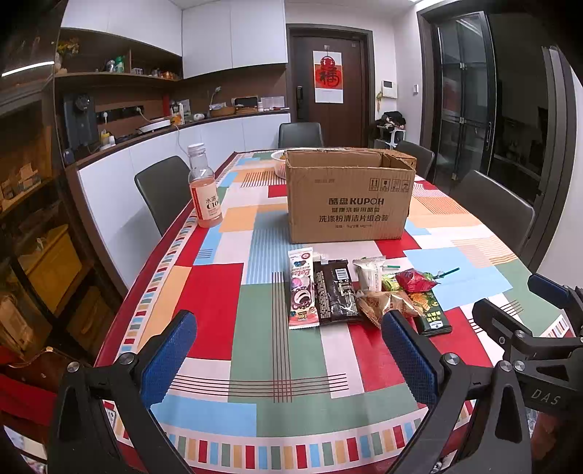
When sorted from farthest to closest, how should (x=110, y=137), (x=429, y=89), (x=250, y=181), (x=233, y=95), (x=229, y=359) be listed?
1. (x=233, y=95)
2. (x=429, y=89)
3. (x=110, y=137)
4. (x=250, y=181)
5. (x=229, y=359)

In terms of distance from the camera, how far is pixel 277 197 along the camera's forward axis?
0.642 meters

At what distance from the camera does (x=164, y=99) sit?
5.766ft

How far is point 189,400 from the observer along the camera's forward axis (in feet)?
0.636

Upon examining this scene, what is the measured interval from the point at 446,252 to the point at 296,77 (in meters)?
2.571

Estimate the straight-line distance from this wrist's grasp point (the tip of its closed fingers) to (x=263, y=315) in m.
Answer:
0.184

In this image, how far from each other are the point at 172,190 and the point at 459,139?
2096 millimetres

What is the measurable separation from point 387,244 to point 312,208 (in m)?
0.173

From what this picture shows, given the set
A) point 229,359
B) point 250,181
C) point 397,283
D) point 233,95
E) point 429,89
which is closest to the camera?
point 229,359

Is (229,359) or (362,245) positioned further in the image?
(362,245)

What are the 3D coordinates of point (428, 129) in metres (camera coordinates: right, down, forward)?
(1.345, -1.141, 1.623)

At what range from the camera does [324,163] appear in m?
0.480

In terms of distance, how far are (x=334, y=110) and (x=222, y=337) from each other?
2.739m

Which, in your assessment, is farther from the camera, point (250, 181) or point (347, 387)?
point (250, 181)

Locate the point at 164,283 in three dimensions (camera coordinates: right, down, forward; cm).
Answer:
(-22.3, 6.3, 35.5)

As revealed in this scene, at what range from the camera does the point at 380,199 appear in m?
0.378

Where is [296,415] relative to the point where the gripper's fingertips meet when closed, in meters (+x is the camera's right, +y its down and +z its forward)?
(0.009, 0.139, 0.055)

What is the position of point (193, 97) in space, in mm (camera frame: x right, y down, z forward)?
(-1058, -1664, 1912)

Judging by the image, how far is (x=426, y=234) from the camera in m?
0.449

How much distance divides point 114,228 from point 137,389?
111.2 centimetres

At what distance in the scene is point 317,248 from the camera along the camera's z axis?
0.424 m

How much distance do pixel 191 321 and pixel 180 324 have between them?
0.011m

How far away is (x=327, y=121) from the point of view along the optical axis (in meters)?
2.360

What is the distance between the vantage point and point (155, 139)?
3.769 feet

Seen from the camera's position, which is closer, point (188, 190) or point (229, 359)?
point (229, 359)

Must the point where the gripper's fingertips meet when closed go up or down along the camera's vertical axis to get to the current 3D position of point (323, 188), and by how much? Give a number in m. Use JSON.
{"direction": "up", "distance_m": 0.135}

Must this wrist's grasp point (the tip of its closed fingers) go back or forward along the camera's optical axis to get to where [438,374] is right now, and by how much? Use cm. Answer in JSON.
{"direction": "back", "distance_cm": 7.5}
